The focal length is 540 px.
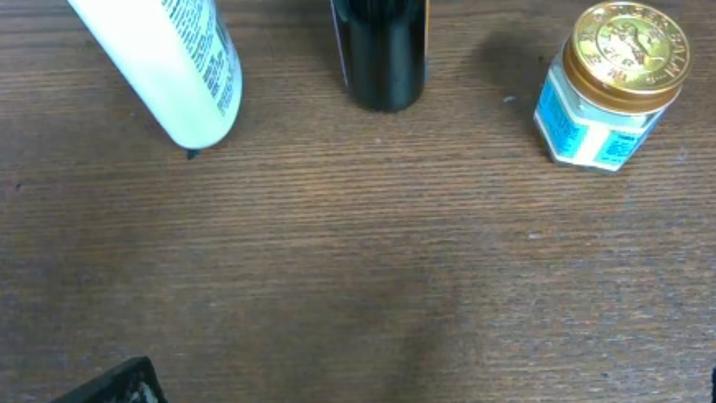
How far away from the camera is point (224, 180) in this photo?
0.21m

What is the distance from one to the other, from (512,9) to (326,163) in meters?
0.11

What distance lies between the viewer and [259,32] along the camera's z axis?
0.24 metres

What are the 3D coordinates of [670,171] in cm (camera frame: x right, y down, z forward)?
(12.0, -1.1, 19.3)

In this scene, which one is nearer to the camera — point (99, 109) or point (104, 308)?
point (104, 308)

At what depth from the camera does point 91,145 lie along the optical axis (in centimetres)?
22.3

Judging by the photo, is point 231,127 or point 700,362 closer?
point 700,362

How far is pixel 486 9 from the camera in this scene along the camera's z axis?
0.777 feet

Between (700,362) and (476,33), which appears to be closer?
(700,362)

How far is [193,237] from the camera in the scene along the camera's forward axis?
0.20 meters

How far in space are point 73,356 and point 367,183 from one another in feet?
0.38

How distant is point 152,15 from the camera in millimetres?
152

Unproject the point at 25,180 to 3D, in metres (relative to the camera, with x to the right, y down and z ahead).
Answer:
(-0.127, -0.008, 0.219)

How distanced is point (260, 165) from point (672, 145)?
0.531 ft

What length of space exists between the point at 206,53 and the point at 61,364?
11.3 cm

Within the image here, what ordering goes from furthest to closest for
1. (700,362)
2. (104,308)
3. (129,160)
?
(129,160) > (104,308) > (700,362)

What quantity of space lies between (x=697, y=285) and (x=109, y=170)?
0.22 metres

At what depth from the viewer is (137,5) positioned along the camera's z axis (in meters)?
0.15

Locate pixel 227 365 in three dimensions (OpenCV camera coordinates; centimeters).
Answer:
(-4.2, 5.4, 18.0)

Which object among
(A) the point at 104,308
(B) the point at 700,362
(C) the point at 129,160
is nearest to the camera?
(B) the point at 700,362

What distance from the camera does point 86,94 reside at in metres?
0.23

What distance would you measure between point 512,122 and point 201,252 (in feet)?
0.42

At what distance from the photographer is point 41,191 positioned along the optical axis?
21.6cm
